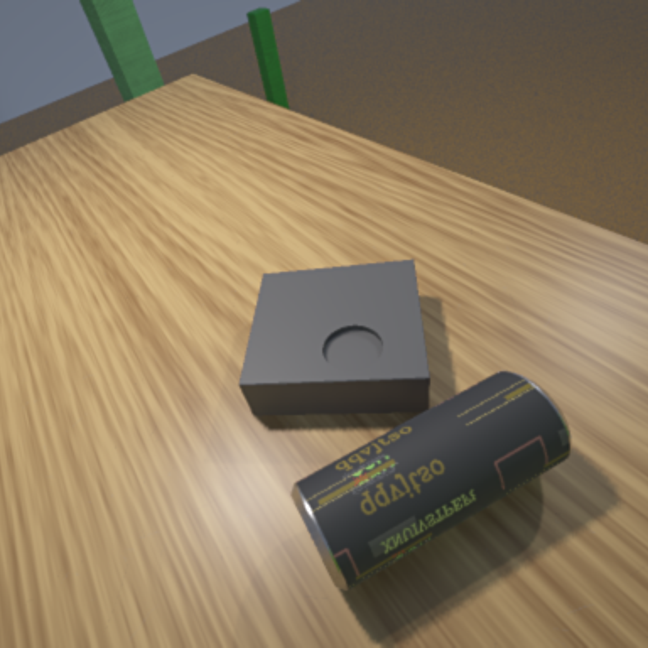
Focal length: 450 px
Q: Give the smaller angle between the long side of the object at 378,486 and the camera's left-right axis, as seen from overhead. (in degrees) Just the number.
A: 28
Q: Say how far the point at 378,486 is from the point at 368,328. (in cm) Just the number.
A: 11.5
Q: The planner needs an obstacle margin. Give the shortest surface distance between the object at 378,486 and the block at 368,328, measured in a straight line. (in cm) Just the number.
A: 1.5
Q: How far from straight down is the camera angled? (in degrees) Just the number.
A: 44
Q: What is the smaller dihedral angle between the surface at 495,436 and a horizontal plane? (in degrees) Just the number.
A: 23
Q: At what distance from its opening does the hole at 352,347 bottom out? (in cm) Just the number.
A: 0.5
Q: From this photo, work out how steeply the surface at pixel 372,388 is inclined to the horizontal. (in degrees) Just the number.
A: 89
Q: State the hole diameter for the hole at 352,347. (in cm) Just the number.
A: 3.8
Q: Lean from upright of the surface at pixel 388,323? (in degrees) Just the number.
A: 90
